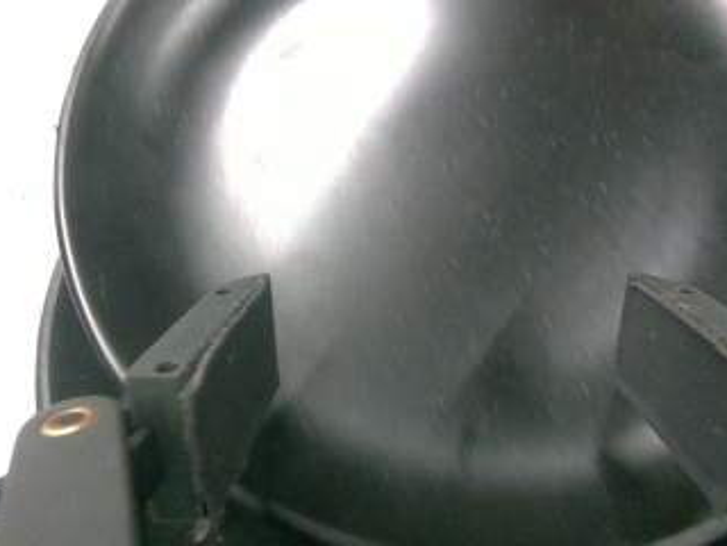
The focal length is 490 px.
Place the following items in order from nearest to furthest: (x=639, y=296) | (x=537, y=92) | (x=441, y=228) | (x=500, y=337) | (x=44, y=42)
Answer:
(x=639, y=296) → (x=500, y=337) → (x=441, y=228) → (x=537, y=92) → (x=44, y=42)

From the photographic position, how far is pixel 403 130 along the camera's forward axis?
16.0 centimetres

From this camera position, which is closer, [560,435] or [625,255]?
[560,435]

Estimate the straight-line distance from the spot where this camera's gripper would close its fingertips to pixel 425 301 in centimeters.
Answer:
1.7

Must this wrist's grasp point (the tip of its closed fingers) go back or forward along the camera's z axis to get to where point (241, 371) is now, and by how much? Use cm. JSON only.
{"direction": "back", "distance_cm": 3.1}

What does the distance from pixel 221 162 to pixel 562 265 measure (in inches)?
4.01

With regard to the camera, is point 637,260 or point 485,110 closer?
point 637,260

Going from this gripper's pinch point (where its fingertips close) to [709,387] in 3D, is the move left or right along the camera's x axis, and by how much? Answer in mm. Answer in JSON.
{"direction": "right", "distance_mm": 32}

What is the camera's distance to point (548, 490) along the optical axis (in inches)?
3.76

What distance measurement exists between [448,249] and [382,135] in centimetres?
4.6

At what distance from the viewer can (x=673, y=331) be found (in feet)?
0.24

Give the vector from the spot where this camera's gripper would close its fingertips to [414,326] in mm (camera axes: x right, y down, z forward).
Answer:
(-5, 6, 12)

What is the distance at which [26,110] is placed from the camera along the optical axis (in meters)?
0.23

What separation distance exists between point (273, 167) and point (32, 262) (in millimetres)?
99

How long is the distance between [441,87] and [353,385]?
10.6cm

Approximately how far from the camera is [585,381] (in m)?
0.11

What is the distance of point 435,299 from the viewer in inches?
5.10

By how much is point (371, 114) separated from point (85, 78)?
0.262ft

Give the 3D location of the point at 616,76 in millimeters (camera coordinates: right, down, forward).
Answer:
(90, -70, 168)

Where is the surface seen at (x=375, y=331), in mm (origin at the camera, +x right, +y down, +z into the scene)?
(3, 15, 125)

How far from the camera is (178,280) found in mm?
121

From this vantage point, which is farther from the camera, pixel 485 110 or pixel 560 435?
pixel 485 110

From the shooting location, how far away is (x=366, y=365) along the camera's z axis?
0.385 feet

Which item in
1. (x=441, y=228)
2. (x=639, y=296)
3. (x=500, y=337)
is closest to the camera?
(x=639, y=296)

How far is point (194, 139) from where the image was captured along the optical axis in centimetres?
14.6

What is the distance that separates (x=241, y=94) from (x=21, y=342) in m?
0.11

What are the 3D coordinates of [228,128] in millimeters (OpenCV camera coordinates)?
(-40, -44, 152)
